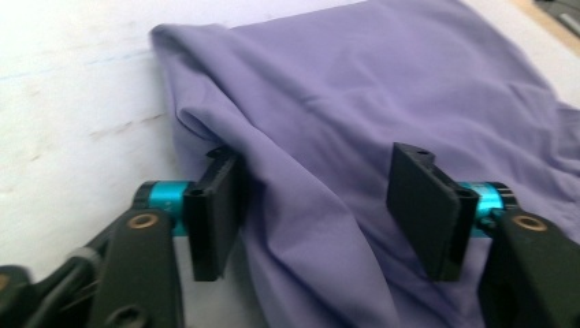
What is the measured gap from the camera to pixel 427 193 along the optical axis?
3.17 inches

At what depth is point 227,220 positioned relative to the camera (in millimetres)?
80

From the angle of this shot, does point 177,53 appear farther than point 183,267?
Yes

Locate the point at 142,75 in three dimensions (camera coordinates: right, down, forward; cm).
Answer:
(-6.6, -4.0, 13.3)

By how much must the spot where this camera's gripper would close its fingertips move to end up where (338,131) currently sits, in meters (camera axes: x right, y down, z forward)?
(0.010, -0.020, 0.005)

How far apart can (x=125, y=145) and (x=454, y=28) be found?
20.7cm

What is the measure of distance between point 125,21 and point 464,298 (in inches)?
7.32

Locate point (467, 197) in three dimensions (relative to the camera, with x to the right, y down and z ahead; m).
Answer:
(0.042, 0.008, 0.070)

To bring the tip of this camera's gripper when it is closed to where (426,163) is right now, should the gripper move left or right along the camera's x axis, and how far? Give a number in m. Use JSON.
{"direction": "right", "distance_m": 0.030}

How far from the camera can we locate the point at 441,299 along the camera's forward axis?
0.090 meters

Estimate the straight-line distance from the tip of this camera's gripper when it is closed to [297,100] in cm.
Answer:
3.8

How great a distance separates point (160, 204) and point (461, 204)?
0.073 metres

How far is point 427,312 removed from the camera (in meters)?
0.091

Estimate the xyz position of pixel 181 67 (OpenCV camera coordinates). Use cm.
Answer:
(-4.4, -3.9, 11.9)

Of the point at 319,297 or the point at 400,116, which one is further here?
the point at 400,116

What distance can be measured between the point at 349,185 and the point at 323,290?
41 mm

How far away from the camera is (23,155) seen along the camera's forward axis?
0.339ft

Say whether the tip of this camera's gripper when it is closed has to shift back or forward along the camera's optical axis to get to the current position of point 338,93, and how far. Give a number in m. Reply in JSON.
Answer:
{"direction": "forward", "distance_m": 0.025}

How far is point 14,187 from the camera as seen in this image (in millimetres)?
97

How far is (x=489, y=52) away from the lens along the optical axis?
0.619 ft

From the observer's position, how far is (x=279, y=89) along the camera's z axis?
129 millimetres

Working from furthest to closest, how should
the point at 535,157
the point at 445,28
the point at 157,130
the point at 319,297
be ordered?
the point at 445,28
the point at 535,157
the point at 157,130
the point at 319,297

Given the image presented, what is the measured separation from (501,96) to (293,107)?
0.416 ft

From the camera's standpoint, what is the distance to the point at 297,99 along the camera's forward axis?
0.418 feet

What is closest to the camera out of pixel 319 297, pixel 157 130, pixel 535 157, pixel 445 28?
pixel 319 297

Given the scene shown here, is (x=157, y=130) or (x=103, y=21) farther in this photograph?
(x=103, y=21)

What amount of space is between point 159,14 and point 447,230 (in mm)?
168
